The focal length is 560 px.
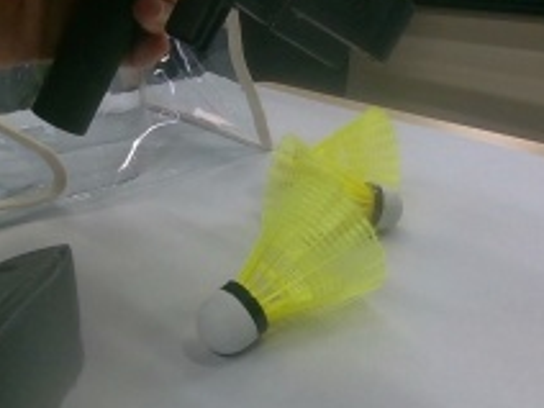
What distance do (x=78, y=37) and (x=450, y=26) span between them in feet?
5.374

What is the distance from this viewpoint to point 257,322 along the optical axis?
22.5 centimetres

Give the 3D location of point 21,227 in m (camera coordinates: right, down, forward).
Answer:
(-0.153, 0.014, 0.344)

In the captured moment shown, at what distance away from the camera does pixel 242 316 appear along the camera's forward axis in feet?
0.728

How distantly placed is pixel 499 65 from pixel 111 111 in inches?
53.06

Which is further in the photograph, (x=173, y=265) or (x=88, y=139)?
(x=88, y=139)

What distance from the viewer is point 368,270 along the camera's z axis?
240mm

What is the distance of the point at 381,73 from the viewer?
1883 mm

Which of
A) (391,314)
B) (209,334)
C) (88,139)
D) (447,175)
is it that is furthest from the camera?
(88,139)

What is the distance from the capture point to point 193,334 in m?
0.245

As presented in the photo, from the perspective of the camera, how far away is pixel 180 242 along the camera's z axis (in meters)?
0.324

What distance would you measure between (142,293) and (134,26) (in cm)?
12.5

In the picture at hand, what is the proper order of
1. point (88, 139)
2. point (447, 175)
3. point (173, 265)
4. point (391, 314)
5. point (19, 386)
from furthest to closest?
1. point (88, 139)
2. point (447, 175)
3. point (173, 265)
4. point (391, 314)
5. point (19, 386)

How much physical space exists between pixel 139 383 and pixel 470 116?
65.63 inches

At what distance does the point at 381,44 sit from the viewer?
189 millimetres

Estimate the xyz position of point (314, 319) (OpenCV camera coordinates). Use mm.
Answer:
(20, 53, 253)

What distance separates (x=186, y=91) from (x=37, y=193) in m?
0.141

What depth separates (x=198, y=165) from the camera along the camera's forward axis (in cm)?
43.8

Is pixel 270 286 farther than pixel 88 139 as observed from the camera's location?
No

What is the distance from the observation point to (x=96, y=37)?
0.223 m

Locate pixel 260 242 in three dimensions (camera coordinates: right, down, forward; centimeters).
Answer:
(-0.5, 1.7, 24.7)

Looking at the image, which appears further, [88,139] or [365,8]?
[88,139]

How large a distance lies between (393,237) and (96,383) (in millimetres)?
185
